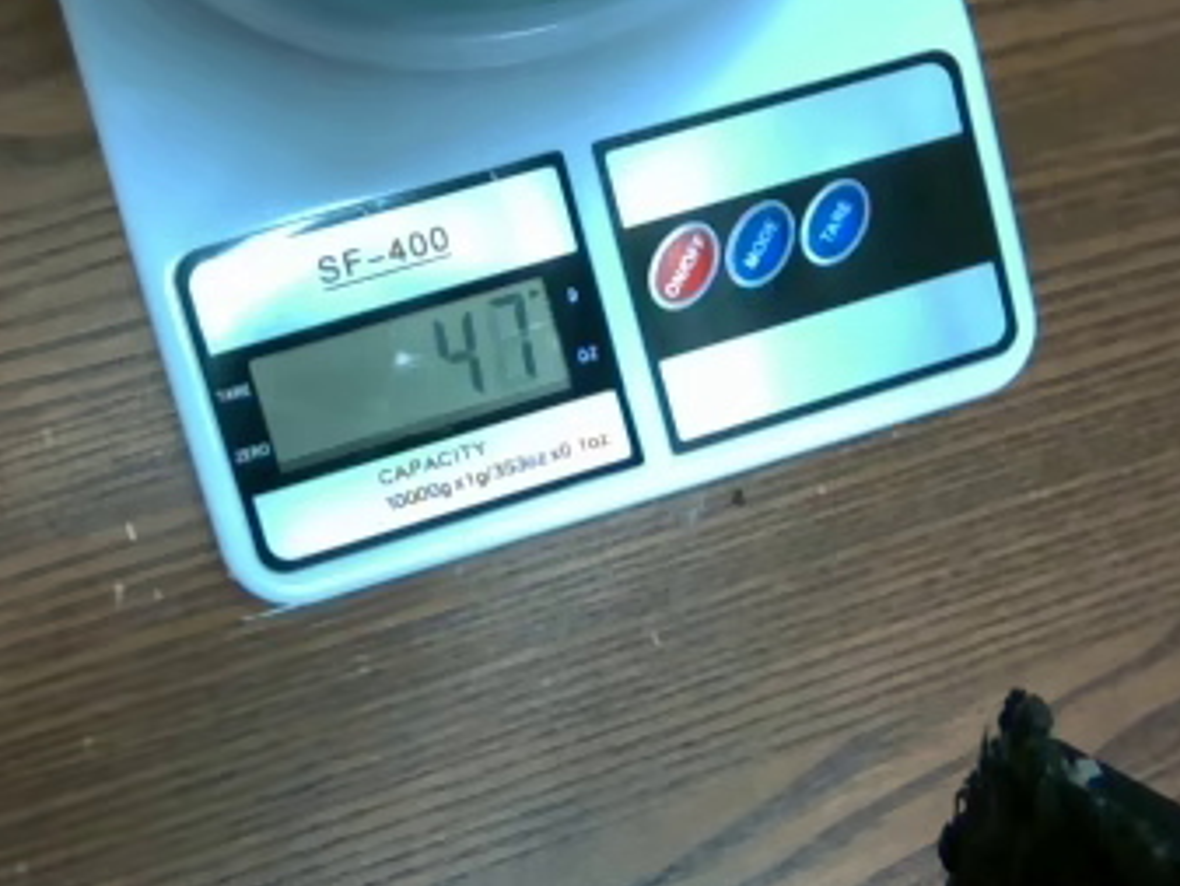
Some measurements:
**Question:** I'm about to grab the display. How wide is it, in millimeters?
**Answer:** About 19 mm.

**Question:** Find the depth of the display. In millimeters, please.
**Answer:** About 195 mm.

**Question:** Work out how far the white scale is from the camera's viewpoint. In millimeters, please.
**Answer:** About 197 mm.

